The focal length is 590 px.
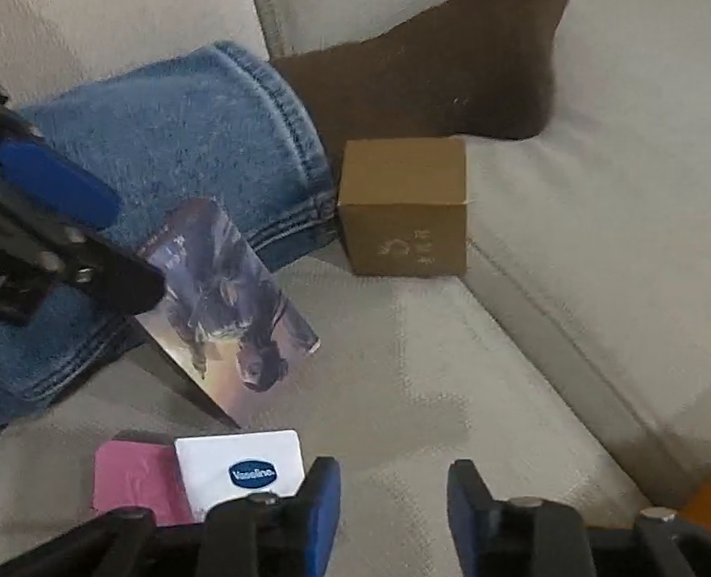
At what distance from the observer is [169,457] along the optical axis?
0.264m

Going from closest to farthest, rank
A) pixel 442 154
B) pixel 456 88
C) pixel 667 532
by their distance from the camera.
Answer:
1. pixel 667 532
2. pixel 442 154
3. pixel 456 88

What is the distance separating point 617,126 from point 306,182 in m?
0.238

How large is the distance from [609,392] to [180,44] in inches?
11.99

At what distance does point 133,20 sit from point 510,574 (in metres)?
0.315

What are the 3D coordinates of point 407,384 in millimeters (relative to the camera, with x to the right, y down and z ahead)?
(27, 49, 309)

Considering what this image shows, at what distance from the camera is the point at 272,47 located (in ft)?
1.125

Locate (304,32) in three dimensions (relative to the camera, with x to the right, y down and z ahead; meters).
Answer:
(-0.033, -0.157, 0.348)

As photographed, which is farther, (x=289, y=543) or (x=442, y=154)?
(x=442, y=154)

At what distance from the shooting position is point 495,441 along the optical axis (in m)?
0.293

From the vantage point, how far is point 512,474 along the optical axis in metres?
0.284

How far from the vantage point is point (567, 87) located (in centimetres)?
40.4

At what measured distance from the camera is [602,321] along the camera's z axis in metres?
0.321

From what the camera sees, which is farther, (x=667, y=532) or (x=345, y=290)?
(x=345, y=290)

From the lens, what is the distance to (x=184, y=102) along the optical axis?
0.265 metres

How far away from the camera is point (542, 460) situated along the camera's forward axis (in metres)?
0.286

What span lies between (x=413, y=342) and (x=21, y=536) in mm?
241

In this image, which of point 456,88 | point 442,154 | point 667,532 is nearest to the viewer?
point 667,532

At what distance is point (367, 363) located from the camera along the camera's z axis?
31.3 centimetres

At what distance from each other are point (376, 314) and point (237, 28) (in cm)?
18.3

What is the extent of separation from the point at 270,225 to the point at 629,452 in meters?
0.219

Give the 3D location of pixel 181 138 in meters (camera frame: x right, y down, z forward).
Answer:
(-0.079, -0.069, 0.262)

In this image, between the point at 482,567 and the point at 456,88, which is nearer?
the point at 482,567
